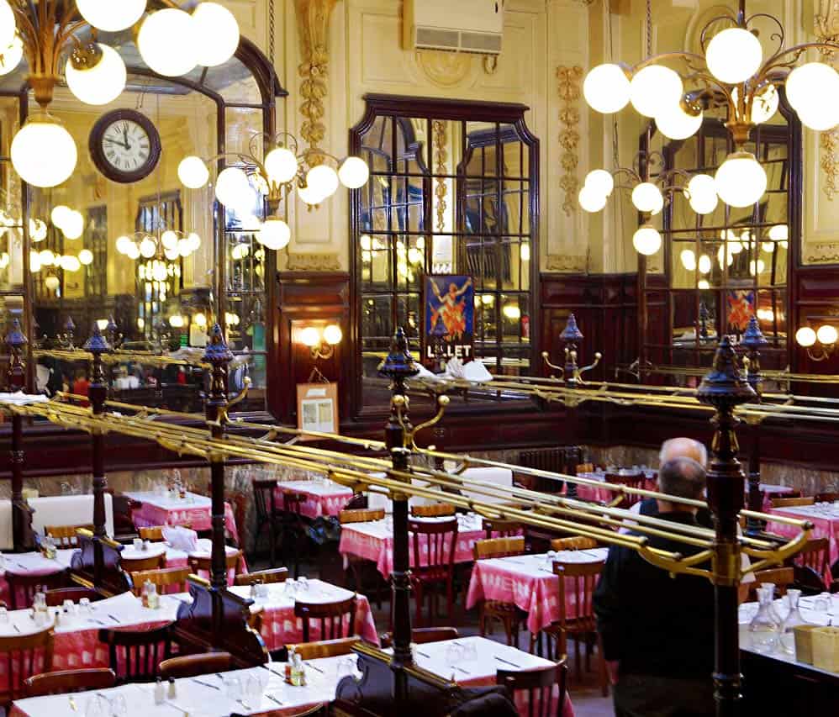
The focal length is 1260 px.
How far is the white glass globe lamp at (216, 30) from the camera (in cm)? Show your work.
Endpoints: (215, 2), (215, 66)
Real span ≈ 21.9 cm
Span in the image = 66 − 2 = 64 px
Depth = focal length × real span ÷ span in the image = 1260 × 21.9 ÷ 64 = 431.2 cm
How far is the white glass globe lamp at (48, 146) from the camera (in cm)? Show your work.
Endpoints: (43, 113), (43, 188)
Real span ≈ 24.1 cm
Span in the image = 188 − 113 = 75 px
Depth = focal length × real span ÷ span in the image = 1260 × 24.1 ÷ 75 = 404.9 cm
